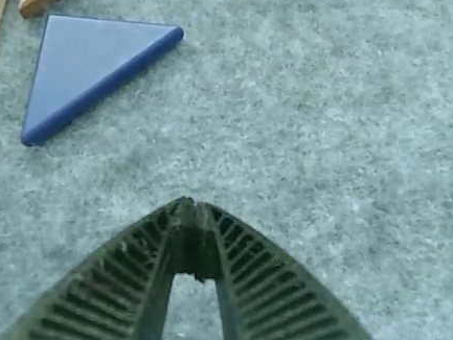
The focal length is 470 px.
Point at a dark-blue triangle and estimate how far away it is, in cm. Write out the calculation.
Position in the image: (90, 54)
Endpoints: (51, 14), (108, 93)
Apparent size = sqrt((108 - 51)^2 + (93 - 14)^2) = 97 px
Physical size ≈ 3.5 cm
Depth = focal length * physical size / apparent size = 470 * 3.5 / 97 = 17.0 cm
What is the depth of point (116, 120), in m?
0.162
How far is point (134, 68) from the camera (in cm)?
16.2
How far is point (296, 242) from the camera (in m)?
0.151
